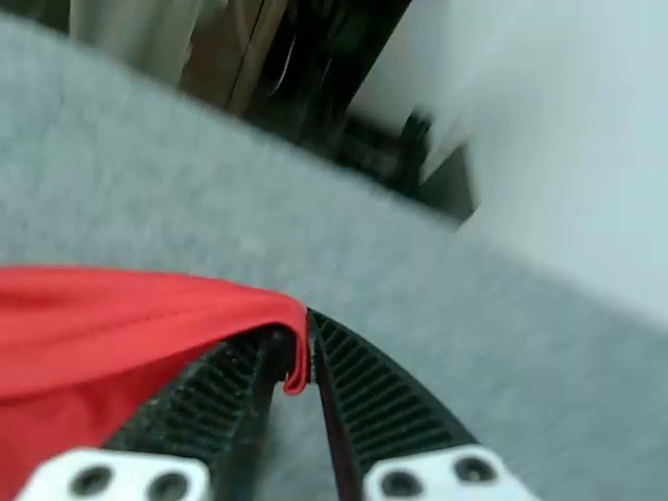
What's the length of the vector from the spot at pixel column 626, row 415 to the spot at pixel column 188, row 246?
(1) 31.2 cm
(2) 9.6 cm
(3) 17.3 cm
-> 1
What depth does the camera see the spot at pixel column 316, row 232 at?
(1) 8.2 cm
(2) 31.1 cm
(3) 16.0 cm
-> 2
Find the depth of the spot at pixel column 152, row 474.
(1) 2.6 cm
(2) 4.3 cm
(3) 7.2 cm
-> 3
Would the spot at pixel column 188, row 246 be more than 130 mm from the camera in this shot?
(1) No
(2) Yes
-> 2
